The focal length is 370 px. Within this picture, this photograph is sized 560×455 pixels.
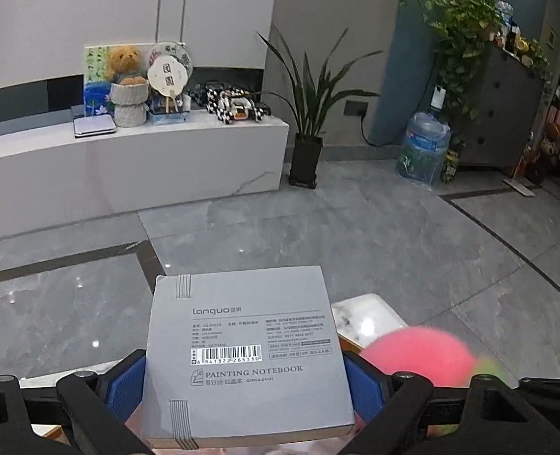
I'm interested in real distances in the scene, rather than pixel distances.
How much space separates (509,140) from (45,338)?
297.5 centimetres

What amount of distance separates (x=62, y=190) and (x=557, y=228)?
2.893 meters

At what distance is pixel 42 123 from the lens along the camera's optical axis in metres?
1.139

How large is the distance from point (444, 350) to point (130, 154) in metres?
1.199

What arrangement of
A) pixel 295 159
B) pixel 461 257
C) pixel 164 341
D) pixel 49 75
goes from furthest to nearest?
1. pixel 295 159
2. pixel 461 257
3. pixel 49 75
4. pixel 164 341

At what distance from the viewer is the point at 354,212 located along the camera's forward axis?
1.534 meters

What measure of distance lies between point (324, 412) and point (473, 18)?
2.311 m

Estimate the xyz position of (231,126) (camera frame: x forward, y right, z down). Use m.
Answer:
(1.317, -0.174, -0.377)

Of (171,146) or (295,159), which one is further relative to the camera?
(295,159)

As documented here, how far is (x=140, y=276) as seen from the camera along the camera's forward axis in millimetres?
987

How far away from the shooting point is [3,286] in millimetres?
831

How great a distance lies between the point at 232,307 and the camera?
0.143 metres

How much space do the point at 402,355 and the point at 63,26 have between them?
139.6 centimetres

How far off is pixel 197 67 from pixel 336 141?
0.895 m

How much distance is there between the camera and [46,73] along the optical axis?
41.10 inches

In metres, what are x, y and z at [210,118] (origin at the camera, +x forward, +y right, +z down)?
(1.359, -0.259, -0.425)

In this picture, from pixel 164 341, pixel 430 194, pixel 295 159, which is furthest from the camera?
pixel 430 194

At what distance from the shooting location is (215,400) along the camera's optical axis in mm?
116

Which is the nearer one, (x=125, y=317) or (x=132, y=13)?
(x=125, y=317)

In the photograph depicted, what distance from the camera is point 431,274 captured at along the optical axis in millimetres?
1251

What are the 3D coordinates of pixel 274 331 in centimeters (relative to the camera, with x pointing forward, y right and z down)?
(13.5, -0.2, 3.9)

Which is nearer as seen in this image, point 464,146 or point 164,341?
point 164,341

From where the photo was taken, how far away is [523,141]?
98.25 inches
